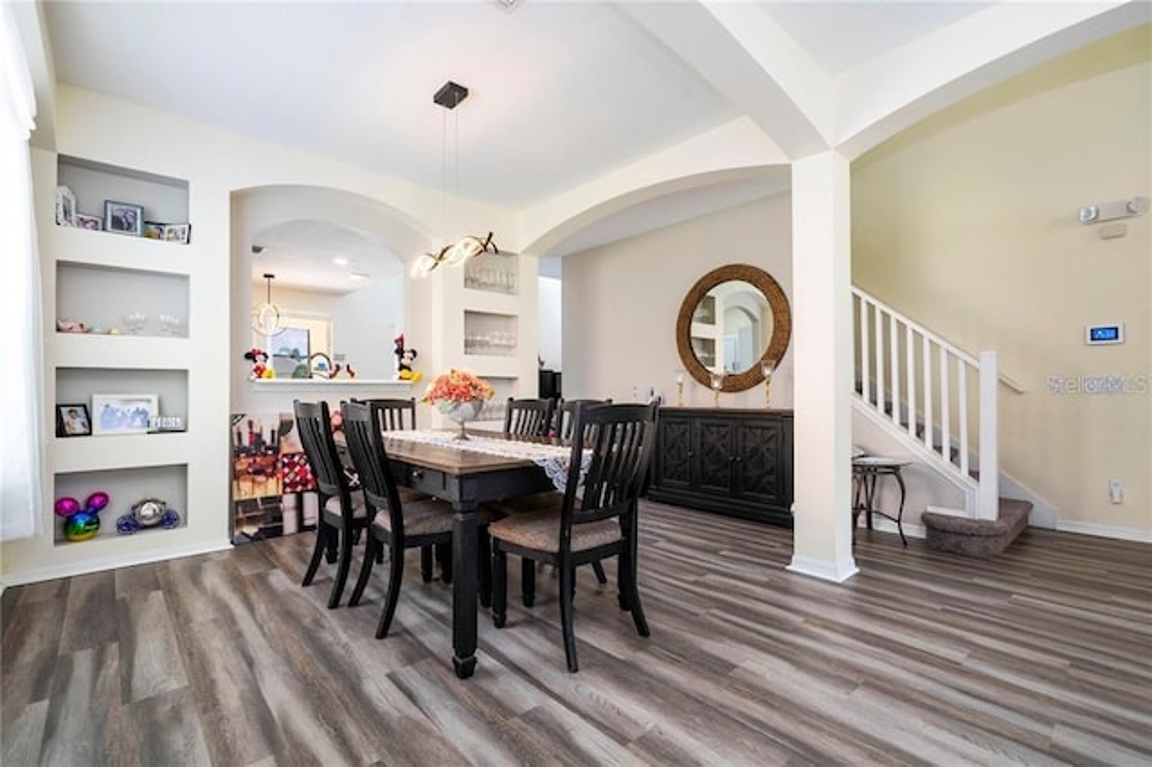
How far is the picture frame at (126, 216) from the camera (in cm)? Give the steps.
Edges: (103, 218), (143, 218)
Physical span ≈ 26.3 cm
Span in the image = 143 - 103 = 40 px
Focal length ≈ 520 px
Distance = focal length * physical span / span in the image = 520 * 26.3 / 40 = 341.9 cm
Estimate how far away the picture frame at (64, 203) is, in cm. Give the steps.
Edges: (65, 185), (65, 226)
Physical span ≈ 24.3 cm
Span in the image = 226 - 185 = 41 px
Distance = focal length * physical span / span in the image = 520 * 24.3 / 41 = 308.2 cm
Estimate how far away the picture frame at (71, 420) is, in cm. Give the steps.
Edges: (55, 420), (91, 420)
Physical span ≈ 21.3 cm
Span in the image = 91 - 55 = 36 px
Distance = focal length * physical span / span in the image = 520 * 21.3 / 36 = 307.7 cm
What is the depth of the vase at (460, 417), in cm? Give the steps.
Edges: (435, 405), (483, 405)
Physical span ≈ 26.0 cm
Span in the image = 483 - 435 = 48 px
Distance = focal length * physical span / span in the image = 520 * 26.0 / 48 = 281.7 cm
